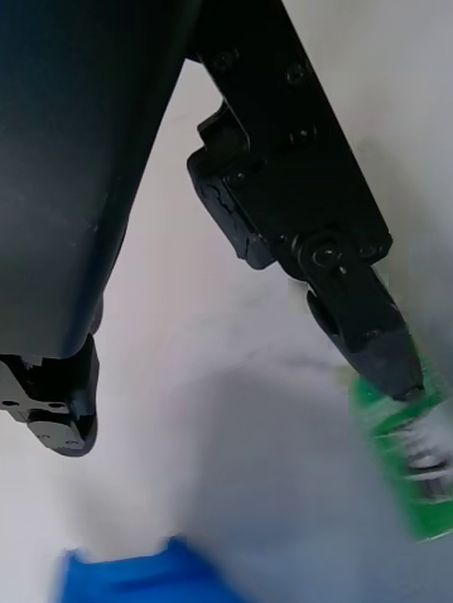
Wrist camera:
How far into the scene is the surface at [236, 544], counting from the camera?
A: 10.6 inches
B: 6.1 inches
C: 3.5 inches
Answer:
A
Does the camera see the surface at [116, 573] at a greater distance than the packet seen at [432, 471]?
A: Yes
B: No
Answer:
A
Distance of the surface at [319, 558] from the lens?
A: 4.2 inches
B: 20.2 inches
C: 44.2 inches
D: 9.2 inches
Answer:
D
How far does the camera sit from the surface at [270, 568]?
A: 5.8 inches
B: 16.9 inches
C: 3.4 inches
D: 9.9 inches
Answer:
D
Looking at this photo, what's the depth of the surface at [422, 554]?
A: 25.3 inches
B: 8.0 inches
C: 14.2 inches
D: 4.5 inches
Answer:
B
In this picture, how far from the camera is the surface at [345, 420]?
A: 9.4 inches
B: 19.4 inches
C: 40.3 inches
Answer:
A
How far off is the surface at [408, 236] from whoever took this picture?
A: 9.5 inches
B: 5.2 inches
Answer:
A
